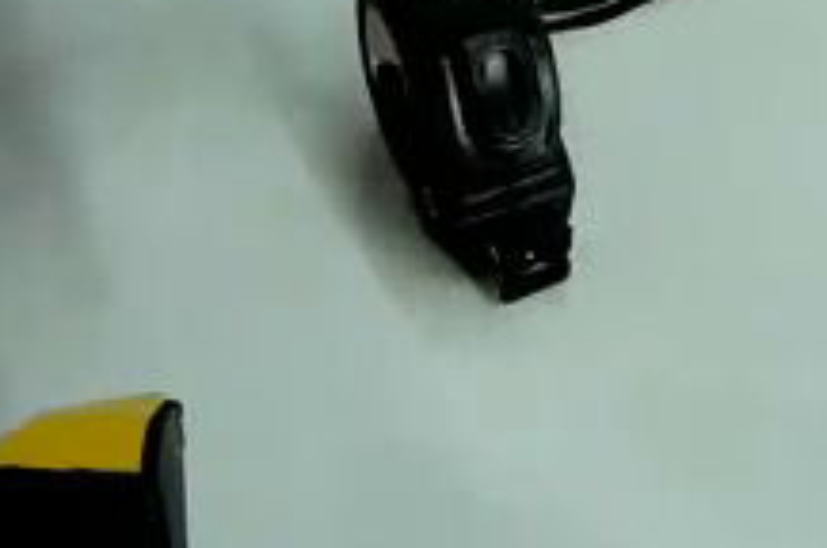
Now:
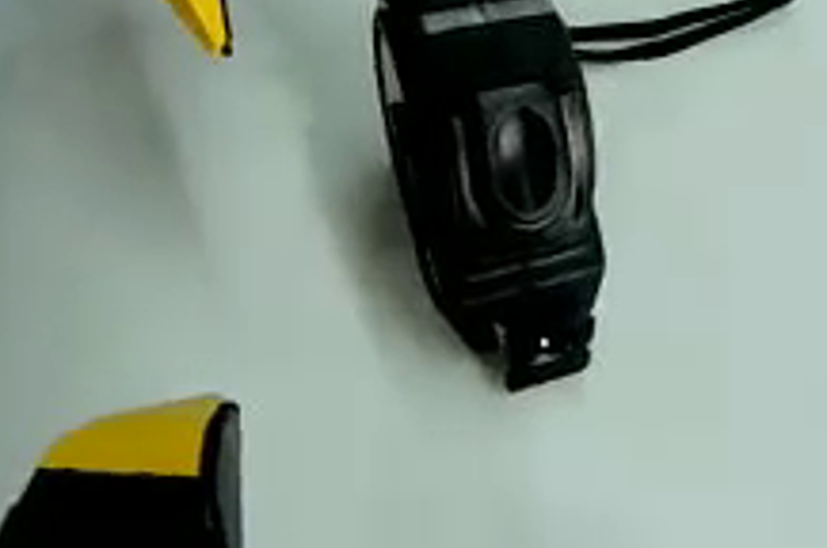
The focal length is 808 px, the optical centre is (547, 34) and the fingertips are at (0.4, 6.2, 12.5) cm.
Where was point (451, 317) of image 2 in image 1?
[445, 243]
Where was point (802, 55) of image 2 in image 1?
[725, 16]
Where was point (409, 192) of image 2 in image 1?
[396, 142]
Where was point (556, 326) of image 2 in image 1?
[541, 238]
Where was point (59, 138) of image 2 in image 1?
[53, 147]
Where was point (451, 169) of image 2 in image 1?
[442, 106]
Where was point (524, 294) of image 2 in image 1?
[510, 213]
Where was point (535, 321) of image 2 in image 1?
[522, 236]
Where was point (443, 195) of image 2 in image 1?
[435, 133]
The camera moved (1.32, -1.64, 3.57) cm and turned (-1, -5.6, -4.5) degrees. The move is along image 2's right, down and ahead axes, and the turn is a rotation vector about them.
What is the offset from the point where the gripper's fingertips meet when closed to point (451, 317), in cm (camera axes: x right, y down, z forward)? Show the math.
Same point in image 1: (445, 243)
Lens distortion: small
Without the rotation = (445, 243) rotated by (1, 5.6, 4.5) degrees = (509, 221)
Shift in y = 221 - 317 = -96 px
Pixels from centre = 221 - 34 = 187 px
Depth = (focal length * move down - pixels from centre * move ahead) / shift = (808 * (-1.64) - 187 * 3.57) / (-96) = (-1325.12 - 667.59) / (-96) = -1992.71 / (-96) = 20.8 cm
Right of the camera: about -2.6 cm
Down from the camera: about 7.7 cm
From the fingertips = (right, down, depth) - fingertips = (-2.6, 7.7, 20.8) - (0.4, 6.2, 12.5) = (-3.0, 1.5, 8.3) cm
Would closing now pinch that exact spot? no
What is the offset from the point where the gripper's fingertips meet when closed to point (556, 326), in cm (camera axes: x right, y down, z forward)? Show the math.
Same point in image 1: (541, 238)
Lens distortion: small
Without the rotation = (541, 238) rotated by (1, 5.6, 4.5) degrees = (604, 226)
Shift in y = 226 - 326 = -100 px
Pixels from centre = 226 - 34 = 192 px
Depth = (focal length * move down - pixels from centre * move ahead) / shift = (808 * (-1.64) - 192 * 3.57) / (-100) = (-1325.12 - 685.44) / (-100) = -2010.56 / (-100) = 20.1 cm
Right of the camera: about 0.2 cm
Down from the camera: about 7.6 cm
From the fingertips = (right, down, depth) - fingertips = (0.2, 7.6, 20.1) - (0.4, 6.2, 12.5) = (-0.2, 1.4, 7.6) cm
Would closing now pinch that exact spot? no
